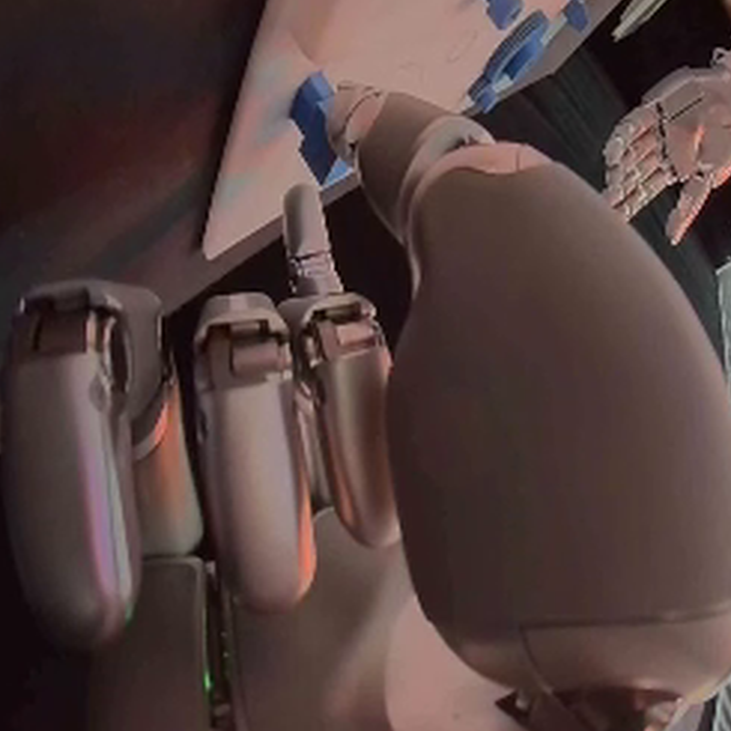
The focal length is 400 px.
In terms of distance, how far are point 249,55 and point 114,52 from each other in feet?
0.145

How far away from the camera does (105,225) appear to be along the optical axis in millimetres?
115

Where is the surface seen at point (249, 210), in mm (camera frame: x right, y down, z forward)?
(-54, -55, 175)

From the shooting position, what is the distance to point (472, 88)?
0.272 metres

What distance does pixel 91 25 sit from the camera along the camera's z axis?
0.058m

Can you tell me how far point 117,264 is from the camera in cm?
14.0

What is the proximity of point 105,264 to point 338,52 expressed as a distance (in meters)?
0.106

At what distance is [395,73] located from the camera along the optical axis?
0.160 meters

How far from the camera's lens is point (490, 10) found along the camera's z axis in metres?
0.110

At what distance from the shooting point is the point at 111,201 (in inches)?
4.27

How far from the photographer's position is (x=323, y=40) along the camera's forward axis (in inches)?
3.29

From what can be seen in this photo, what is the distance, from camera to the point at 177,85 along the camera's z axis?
0.091m

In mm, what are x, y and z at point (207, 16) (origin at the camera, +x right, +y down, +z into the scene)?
(-41, -65, 78)

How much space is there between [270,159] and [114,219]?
6.3 cm

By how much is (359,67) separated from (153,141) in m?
0.077

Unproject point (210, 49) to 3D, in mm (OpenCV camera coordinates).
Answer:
(-44, -64, 88)
